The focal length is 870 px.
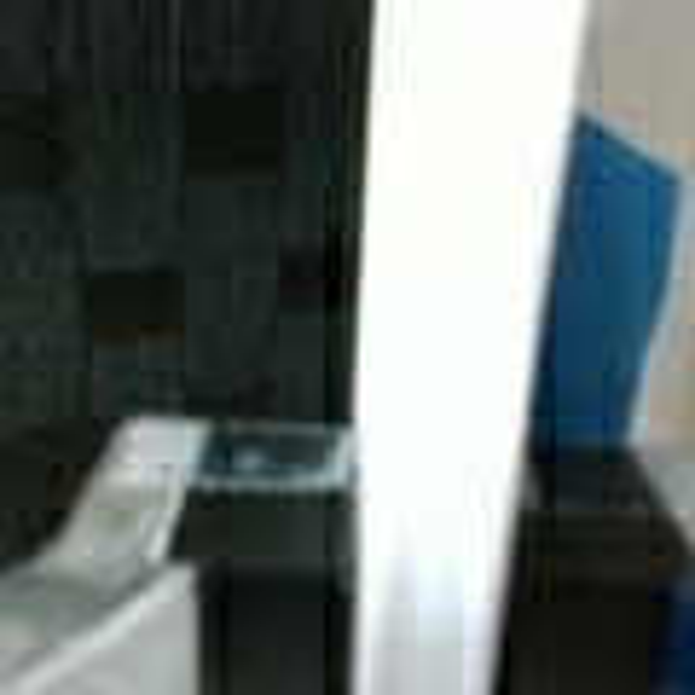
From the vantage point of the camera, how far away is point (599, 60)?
0.721 ft

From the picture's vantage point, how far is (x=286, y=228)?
1.068ft

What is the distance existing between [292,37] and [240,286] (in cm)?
9.0

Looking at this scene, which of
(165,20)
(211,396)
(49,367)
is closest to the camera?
(165,20)

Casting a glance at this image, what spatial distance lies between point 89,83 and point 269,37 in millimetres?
59

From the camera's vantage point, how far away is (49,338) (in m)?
0.309

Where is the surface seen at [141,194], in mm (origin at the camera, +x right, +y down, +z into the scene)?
(-79, -61, 296)

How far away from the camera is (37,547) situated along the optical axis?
0.352 meters

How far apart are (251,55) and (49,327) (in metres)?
0.116

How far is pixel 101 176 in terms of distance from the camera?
0.288 metres

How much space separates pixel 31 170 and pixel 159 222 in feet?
0.142

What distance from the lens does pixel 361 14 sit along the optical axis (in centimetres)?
29.7

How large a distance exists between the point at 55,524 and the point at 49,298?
0.327 feet

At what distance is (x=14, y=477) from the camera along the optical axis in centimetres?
33.2

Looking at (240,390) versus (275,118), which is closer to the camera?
(275,118)

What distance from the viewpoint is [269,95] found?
0.298m

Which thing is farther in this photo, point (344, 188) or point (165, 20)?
point (344, 188)

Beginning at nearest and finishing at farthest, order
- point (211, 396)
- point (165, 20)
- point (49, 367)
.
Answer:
point (165, 20), point (49, 367), point (211, 396)

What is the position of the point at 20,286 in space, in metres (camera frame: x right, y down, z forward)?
(-0.119, -0.030, 0.296)

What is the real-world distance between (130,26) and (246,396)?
0.479ft

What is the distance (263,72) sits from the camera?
0.961 feet

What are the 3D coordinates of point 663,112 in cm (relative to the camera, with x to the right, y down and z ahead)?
(7.5, -6.8, 23.0)

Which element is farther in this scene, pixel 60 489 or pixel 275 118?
pixel 60 489
